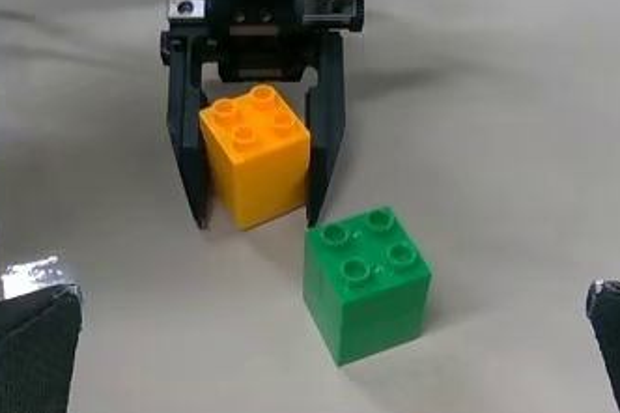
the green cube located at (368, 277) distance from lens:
225 millimeters
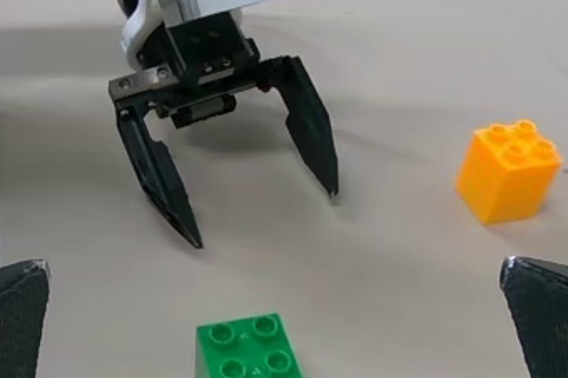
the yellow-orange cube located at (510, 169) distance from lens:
296 millimeters
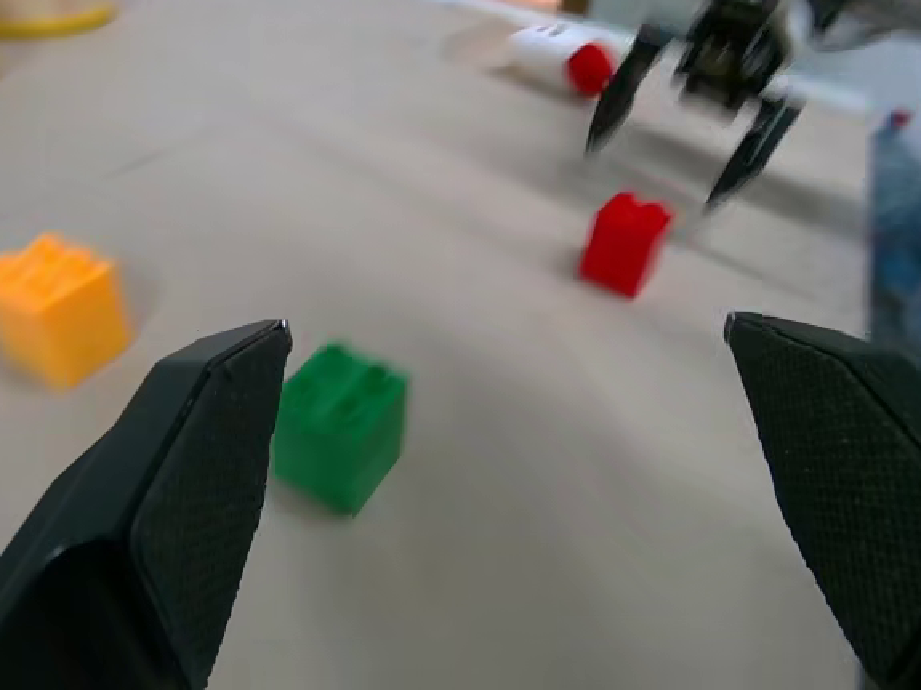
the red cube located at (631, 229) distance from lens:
292 millimeters
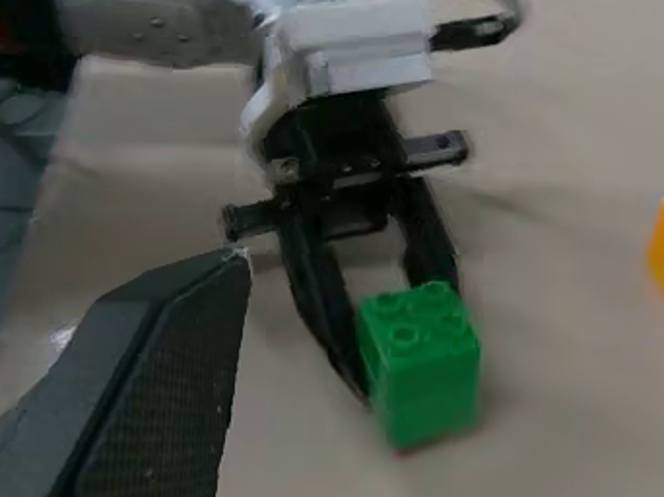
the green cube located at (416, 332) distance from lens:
242 millimeters
